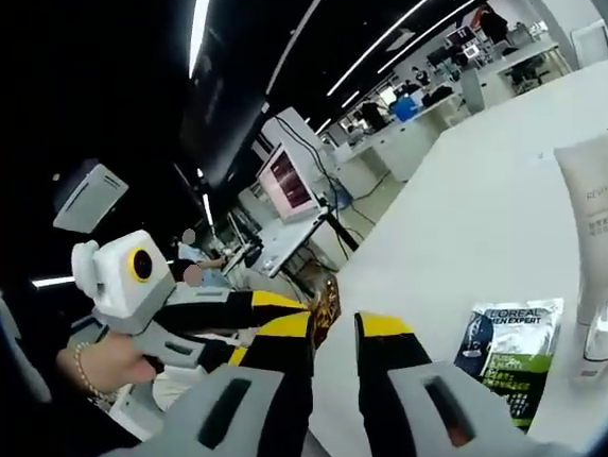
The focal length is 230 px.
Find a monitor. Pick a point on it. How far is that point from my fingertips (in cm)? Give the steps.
Where the fingertips would meet: pixel (353, 306), depth ≈ 12.8 cm
Monitor: pixel (279, 179), depth ≈ 75.4 cm
Ahead = object depth - fingertip depth = 75.4 - 12.8 = 62.6 cm
Right of the fingertips ≈ -20.0 cm
Down from the fingertips ≈ -17.7 cm
Distance = sqrt(ahead^2 + right^2 + down^2) = sqrt(62.6^2 + (-20.0)^2 + (-17.7)^2) = 68.1 cm
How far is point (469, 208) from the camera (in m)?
0.394
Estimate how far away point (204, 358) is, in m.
0.103
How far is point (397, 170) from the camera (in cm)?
293.6
